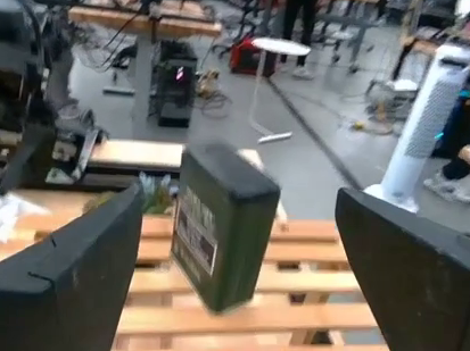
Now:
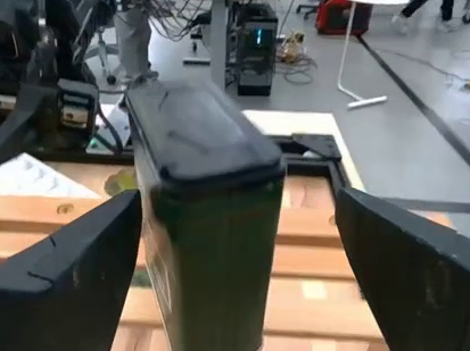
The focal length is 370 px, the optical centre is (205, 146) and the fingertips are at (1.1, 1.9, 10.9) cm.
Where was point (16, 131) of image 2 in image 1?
[23, 163]
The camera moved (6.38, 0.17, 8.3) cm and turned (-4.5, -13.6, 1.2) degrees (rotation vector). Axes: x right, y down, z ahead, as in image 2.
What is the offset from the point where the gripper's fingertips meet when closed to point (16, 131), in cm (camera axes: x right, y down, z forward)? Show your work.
Match in image 1: (23, 163)
Lens distortion: small
Corrected for the turn = (23, 163) rotated by (4.5, 13.6, -1.2) degrees = (123, 136)
Shift in x = 123 - 16 = 107 px
Pixels from centre = 123 - 205 = -82 px
Depth = (focal length × move right - pixels from centre × move ahead) / shift = (370 × 6.38 - (-82) × 8.3) / 107 = (2360.6 - (-680.6)) / 107 = 3041.2 / 107 = 28.4 cm
Right of the camera = (x - centre x) × depth / focal length = (16 - 205) × 28.4 / 370 = -14.5 cm
Down from the camera = (y - centre y) × depth / focal length = (131 - 146) × 28.4 / 370 = -1.2 cm
From the fingertips = (right, down, depth) - fingertips = (-14.5, -1.2, 28.4) - (1.1, 1.9, 10.9) = (-15.6, -3.1, 17.5) cm
Between the fingers? no
